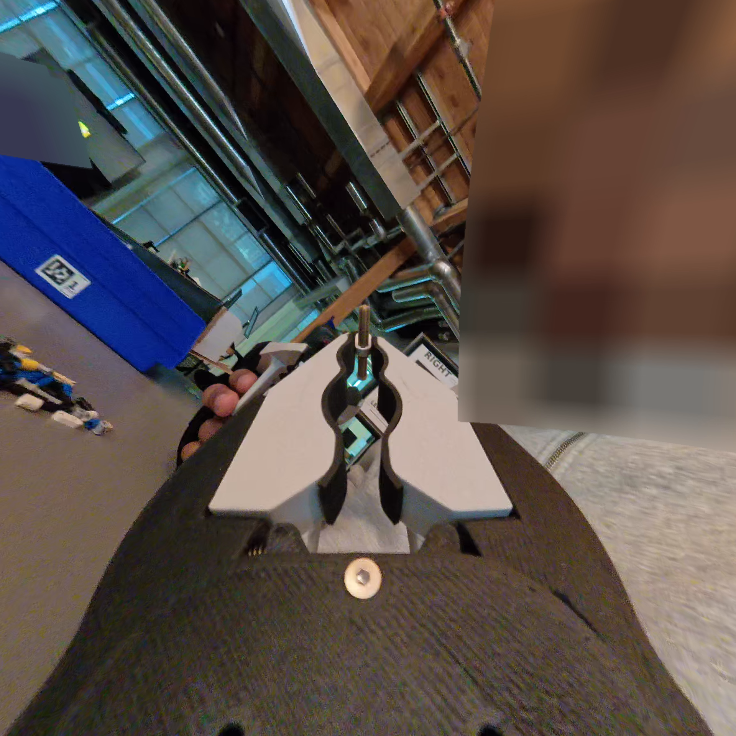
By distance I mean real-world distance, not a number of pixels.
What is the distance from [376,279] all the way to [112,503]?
3185 mm

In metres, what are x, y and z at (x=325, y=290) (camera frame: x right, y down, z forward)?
(-0.674, -1.223, 4.866)

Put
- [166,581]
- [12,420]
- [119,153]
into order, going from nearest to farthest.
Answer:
[166,581] → [12,420] → [119,153]

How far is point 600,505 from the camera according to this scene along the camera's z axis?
0.198 m

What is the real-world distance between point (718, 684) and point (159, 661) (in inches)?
7.67

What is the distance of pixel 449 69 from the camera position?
95.67 inches

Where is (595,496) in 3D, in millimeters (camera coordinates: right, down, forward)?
(150, 85, 204)

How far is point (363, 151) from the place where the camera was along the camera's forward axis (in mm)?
2502

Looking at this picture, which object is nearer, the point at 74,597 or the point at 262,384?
the point at 74,597

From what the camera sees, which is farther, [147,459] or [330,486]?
[147,459]

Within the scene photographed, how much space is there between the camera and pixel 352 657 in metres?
0.042

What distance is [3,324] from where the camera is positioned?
236 mm

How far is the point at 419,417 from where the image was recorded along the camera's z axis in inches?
3.46

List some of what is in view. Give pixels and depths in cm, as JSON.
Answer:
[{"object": "thin grey axle", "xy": [363, 346], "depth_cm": 13.5}, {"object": "blue bin", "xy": [99, 286], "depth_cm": 36.8}, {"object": "grey table", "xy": [79, 478], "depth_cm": 17.1}]

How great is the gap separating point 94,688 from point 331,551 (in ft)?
0.780

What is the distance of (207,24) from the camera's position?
11.566 ft

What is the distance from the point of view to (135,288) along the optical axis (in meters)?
0.381

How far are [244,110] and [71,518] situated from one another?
18.056 ft
